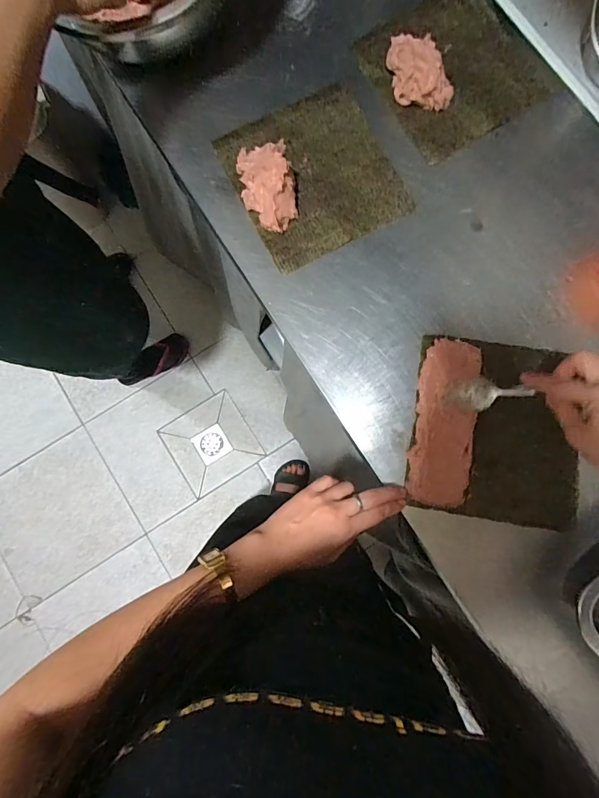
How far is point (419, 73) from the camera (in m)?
0.494
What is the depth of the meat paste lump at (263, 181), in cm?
48.8
